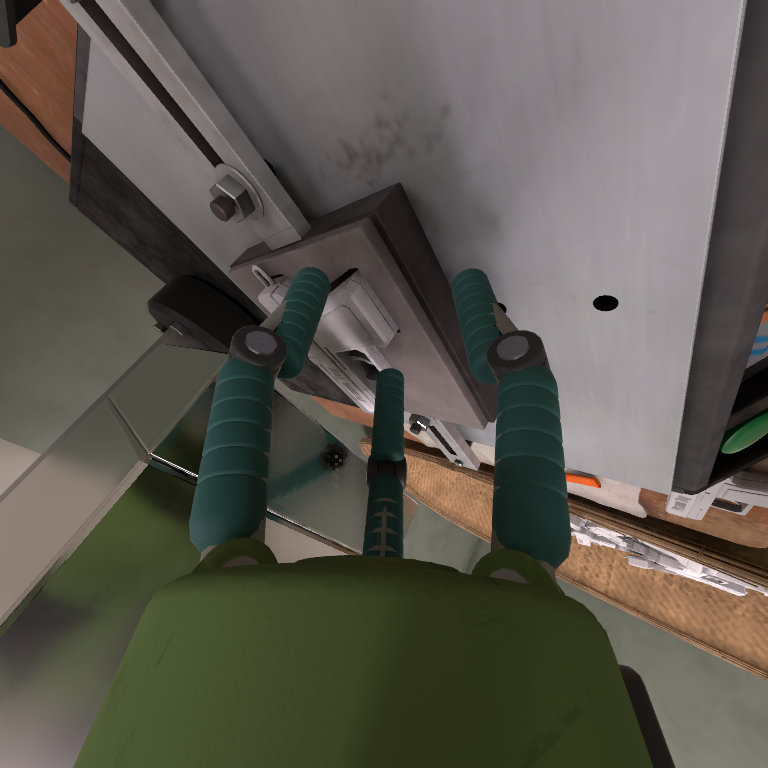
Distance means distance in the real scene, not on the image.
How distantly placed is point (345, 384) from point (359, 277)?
4.18 inches

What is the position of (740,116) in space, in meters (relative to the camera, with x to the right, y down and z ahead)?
(0.084, -0.063, 0.074)

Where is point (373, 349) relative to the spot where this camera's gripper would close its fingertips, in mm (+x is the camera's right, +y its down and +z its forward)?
(-9, -1, 59)

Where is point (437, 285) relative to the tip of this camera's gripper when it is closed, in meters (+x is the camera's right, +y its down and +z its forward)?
(0.022, -0.026, 0.018)

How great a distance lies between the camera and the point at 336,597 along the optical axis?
34mm

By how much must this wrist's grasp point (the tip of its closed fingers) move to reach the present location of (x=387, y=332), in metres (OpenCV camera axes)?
(-0.001, -0.005, 0.026)

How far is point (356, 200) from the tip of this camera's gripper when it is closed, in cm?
6.5

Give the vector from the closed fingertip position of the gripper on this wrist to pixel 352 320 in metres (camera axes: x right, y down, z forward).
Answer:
(-0.017, -0.010, 0.019)

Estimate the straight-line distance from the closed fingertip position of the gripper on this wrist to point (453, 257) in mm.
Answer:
47

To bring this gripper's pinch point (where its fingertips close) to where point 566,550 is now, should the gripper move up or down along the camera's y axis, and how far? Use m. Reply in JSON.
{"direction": "down", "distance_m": 0.049}

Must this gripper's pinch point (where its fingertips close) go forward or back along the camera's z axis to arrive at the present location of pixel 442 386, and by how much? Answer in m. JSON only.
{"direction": "forward", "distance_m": 0.057}

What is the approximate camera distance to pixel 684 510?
1.091 feet

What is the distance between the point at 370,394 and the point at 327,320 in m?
0.080

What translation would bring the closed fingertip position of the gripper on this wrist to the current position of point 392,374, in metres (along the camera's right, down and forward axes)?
(0.002, 0.015, 0.025)

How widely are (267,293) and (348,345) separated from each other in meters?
0.055

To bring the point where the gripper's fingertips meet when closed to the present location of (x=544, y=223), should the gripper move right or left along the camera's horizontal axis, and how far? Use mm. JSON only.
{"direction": "right", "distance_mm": 53}

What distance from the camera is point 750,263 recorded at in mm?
96

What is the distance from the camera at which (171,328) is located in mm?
325

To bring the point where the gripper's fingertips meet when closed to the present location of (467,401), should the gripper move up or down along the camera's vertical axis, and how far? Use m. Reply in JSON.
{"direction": "down", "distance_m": 0.030}

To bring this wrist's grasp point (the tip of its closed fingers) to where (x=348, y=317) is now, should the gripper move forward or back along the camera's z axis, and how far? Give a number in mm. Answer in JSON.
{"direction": "forward", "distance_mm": 19}
